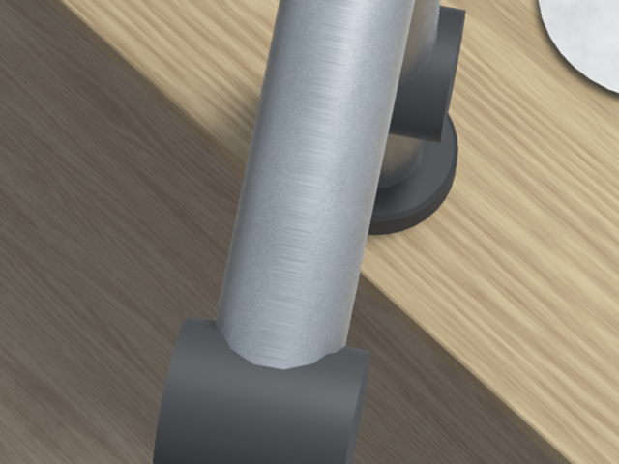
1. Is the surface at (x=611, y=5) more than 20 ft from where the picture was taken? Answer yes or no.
No
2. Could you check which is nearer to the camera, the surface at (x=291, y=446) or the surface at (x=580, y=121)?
surface at (x=291, y=446)
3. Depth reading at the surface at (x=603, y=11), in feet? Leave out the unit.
7.4
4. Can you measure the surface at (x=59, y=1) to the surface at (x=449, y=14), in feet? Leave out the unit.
1.4
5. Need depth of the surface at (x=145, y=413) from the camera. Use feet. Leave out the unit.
9.0
